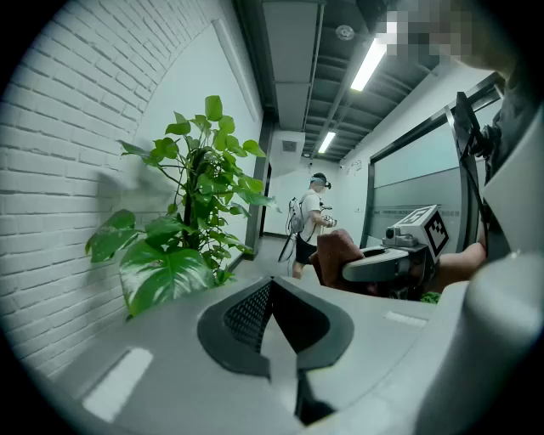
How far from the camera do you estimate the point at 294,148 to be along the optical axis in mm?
3060

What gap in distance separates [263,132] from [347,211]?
10.218 feet

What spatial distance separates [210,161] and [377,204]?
3.05m

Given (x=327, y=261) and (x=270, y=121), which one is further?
(x=270, y=121)

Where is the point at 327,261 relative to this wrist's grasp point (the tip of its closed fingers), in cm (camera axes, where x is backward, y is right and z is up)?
(-5.1, 6.7, -1.0)

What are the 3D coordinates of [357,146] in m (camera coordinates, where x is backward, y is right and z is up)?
(-3.065, 2.458, 1.986)

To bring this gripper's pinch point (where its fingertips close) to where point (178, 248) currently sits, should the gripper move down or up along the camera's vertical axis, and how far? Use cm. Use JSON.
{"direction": "down", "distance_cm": 5.0}

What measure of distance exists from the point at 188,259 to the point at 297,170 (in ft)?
15.35

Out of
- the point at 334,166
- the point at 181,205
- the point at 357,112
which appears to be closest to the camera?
the point at 181,205

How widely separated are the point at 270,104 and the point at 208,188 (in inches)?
116.79

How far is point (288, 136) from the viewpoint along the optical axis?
106.93 inches

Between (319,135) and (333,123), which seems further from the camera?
(319,135)

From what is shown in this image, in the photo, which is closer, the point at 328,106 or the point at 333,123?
the point at 328,106

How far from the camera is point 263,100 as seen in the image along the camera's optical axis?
7.012ft

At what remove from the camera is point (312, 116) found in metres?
2.40

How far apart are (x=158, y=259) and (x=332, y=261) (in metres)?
0.37

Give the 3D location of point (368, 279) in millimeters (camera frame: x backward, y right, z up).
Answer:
(-133, 124, -84)

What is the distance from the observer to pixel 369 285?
142 millimetres

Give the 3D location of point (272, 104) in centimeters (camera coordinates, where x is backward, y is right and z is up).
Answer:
(-227.3, -0.2, 238.1)

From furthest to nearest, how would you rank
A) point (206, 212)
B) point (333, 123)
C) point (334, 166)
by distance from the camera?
point (334, 166) → point (333, 123) → point (206, 212)

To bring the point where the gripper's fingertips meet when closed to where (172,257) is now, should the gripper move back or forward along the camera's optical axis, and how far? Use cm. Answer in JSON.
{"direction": "forward", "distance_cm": 17.1}

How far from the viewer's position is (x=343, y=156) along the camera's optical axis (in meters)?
4.01

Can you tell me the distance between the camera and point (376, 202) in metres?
2.33

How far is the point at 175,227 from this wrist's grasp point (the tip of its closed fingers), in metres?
0.33

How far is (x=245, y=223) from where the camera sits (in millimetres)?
2321

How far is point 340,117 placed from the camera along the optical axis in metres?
2.20

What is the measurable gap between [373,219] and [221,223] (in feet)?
9.79
